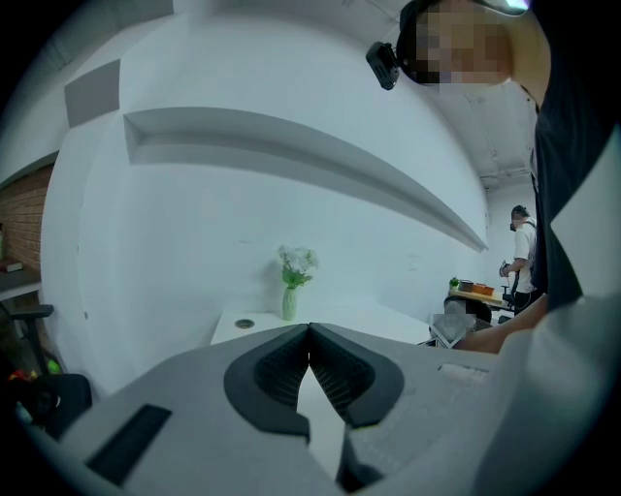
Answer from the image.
- Checking: how far is the point at [306, 279] from my camera right now? I need it in cm. Reply in plain English.
- The camera is separated from the point at [306, 279] by 53.5 centimetres.
- Measure how far the point at [339, 117] and the point at [326, 247] are from each other. I need it in cm. Reply in plain English.
- As the crow flies, the point at [339, 117] to the point at [326, 247] is 59.2 centimetres.
- Check which of the point at [366, 190] and the point at [211, 220] is farther from the camera. Reply in plain English.
- Between the point at [366, 190] and the point at [211, 220], the one lying at greater depth is the point at [366, 190].
- At what distance from the camera does the point at [326, 247] appear? I need it in cm. Reply in plain English.
- In this image, the depth of the point at [326, 247] is roughly 67.2 centimetres.
- How far away from the viewer does the point at [297, 167] sit? I need it in cm. Reply in plain English.
- The range from the camera to the point at [297, 167] is 60.9 centimetres.
- Could you estimate how far the point at [339, 117] is from the camera? I need it in cm. Reply in plain English.
- The point at [339, 117] sits 50.7 centimetres from the camera.
- Determine whether the point at [338, 194] is positioned at a distance of less than 100 centimetres from the camera.
- Yes.
